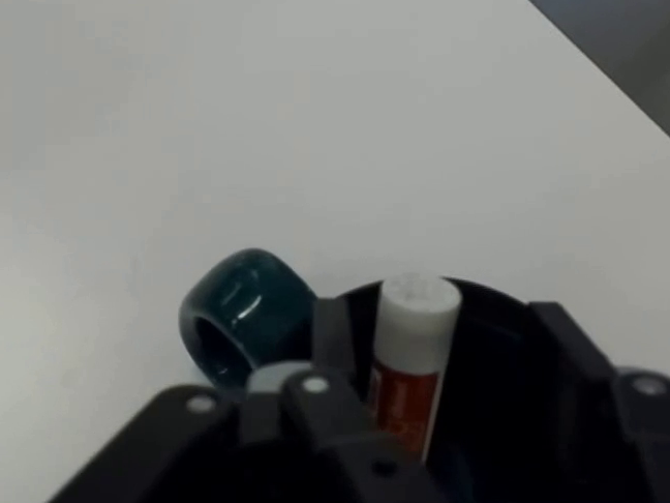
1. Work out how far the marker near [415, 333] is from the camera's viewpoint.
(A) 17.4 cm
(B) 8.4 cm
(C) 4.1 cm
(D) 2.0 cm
(A) 17.4 cm
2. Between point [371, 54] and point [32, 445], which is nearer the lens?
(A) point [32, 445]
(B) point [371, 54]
(A) point [32, 445]
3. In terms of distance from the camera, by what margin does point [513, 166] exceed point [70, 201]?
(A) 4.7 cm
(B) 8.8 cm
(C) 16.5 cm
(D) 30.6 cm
(A) 4.7 cm
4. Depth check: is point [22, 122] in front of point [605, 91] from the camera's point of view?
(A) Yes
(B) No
(A) Yes
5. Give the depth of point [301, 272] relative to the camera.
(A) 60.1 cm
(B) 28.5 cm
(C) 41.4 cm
(B) 28.5 cm
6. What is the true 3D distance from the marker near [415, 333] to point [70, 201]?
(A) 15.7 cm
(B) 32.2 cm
(A) 15.7 cm
